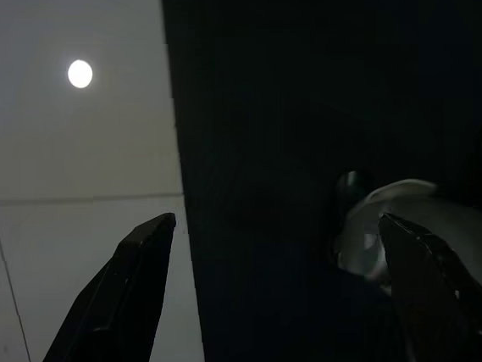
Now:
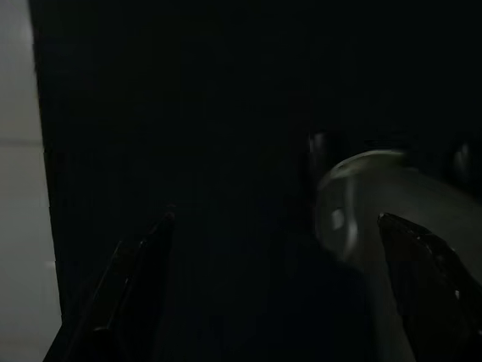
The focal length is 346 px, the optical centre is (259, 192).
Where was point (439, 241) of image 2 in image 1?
on the gripper
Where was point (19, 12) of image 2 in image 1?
[166, 74]
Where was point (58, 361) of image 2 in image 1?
on the gripper
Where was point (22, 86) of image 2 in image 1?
[172, 143]
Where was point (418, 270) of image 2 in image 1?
on the gripper
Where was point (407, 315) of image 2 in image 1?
on the gripper
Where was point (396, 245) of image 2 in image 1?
on the gripper
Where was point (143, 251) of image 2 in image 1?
on the gripper
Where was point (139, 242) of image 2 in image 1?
on the gripper
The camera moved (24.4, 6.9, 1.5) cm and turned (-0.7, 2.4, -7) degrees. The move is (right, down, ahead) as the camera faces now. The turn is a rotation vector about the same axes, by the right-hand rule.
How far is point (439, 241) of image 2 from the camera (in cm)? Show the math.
In image 1: it moves with the camera, so can't triangulate
Depth ≈ 8.7 cm
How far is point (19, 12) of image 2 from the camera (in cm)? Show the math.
In image 1: (166, 74)
Lens distortion: small
Without the rotation = (166, 74) rotated by (0.7, -2.4, 7) degrees = (166, 56)
Shift in x = 166 - 19 = 147 px
Pixels from centre = 166 - 259 = -93 px
Depth = (focal length × move right - pixels from centre × move ahead) / shift = (346 × 24.4 - (-93) × 1.5) / 147 = (8442.4 - (-139.5)) / 147 = 8581.9 / 147 = 58.4 cm
